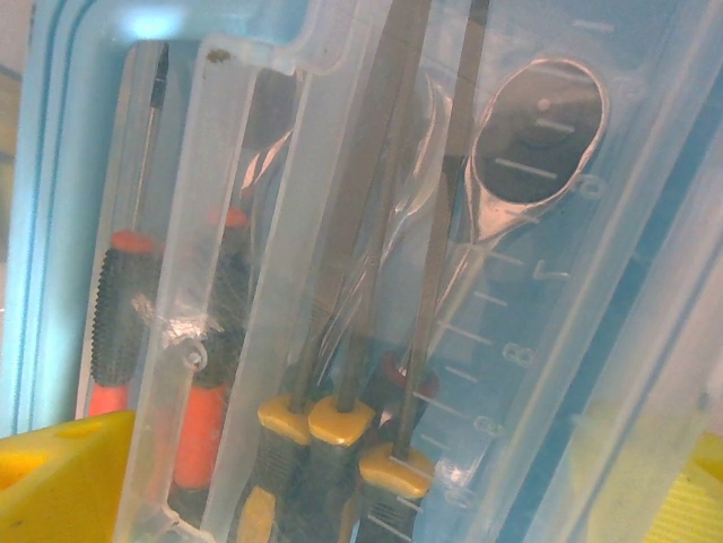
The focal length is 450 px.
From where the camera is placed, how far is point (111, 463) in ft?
0.25

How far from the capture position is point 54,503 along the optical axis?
0.06 metres

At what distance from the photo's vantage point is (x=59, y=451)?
0.233ft

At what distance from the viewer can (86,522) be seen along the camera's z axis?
71mm

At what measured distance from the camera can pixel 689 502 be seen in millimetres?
62

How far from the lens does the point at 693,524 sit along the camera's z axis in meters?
0.06

